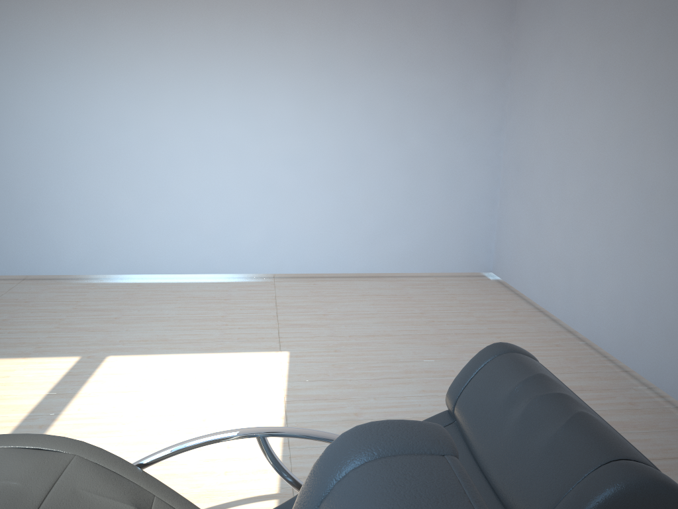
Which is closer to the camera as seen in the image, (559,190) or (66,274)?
(559,190)

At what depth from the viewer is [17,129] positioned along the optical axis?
5312mm

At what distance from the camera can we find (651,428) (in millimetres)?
3237

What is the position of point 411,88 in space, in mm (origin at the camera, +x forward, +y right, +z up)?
(5689, 702, 1607)

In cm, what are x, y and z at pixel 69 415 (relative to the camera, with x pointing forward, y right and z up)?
(318, -146, -87)

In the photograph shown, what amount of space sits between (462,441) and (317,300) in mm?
3590

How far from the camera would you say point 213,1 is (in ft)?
17.3

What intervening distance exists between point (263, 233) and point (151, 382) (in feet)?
8.14

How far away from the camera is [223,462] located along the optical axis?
2.80m

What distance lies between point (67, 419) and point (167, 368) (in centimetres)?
75

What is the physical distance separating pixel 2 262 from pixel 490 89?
4.99 m

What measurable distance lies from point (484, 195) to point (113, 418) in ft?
13.8

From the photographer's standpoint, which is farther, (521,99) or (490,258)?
(490,258)

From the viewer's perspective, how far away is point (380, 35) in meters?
5.53

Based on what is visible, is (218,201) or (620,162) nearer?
(620,162)

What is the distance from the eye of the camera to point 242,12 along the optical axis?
5.33 metres

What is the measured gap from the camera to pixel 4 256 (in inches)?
219

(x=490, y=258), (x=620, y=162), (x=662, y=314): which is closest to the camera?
(x=662, y=314)

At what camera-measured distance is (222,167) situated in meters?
5.63

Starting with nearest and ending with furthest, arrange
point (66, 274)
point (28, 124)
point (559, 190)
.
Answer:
1. point (559, 190)
2. point (28, 124)
3. point (66, 274)

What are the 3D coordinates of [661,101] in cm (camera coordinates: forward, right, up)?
(361, 199, 94)

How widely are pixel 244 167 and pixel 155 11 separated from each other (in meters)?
1.57

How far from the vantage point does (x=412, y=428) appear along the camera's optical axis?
0.74m
